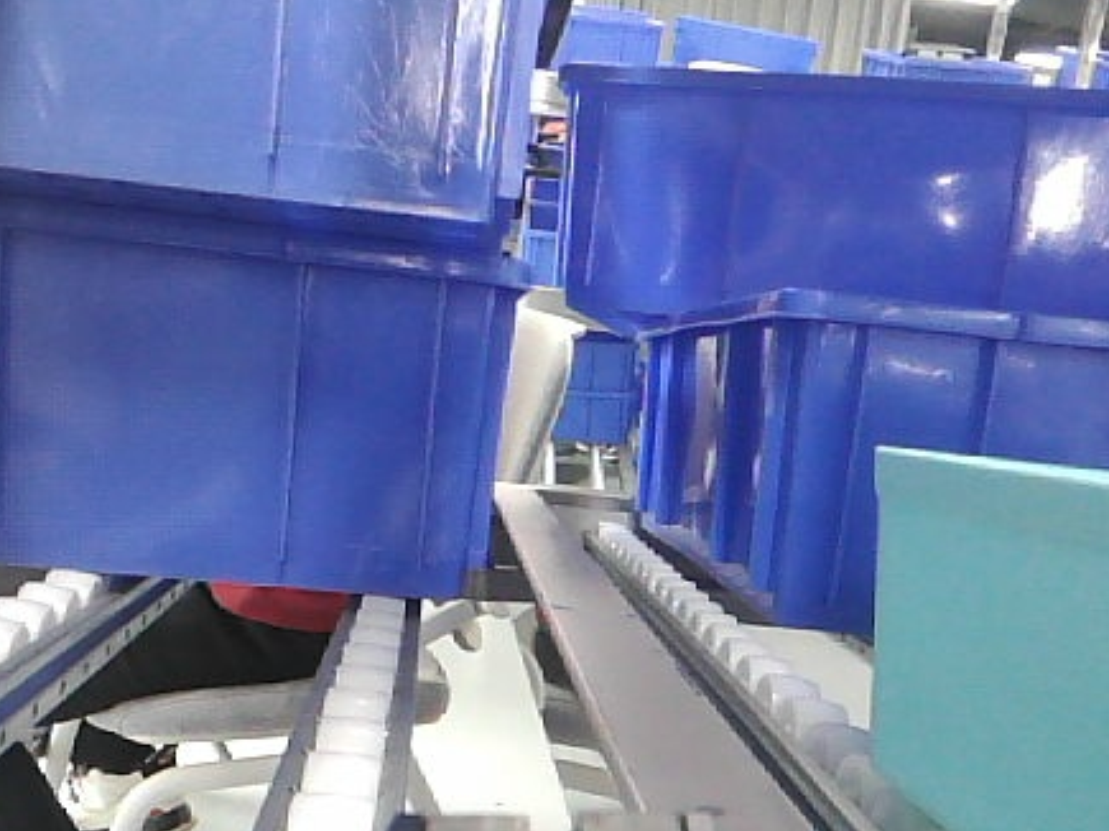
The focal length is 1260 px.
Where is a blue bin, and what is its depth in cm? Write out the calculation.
Position in the image: (39, 381)
Edges: (101, 568), (139, 211)
Size in the image = sqrt((139 - 101)**2 + (568 - 211)**2) = 359 px
Physical size ~ 16.9 cm
Distance from the camera = focal length * physical size / size in the image = 1260 * 16.9 / 359 = 59.3 cm
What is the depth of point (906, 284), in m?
0.873
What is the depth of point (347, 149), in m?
0.517
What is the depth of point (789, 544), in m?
0.654
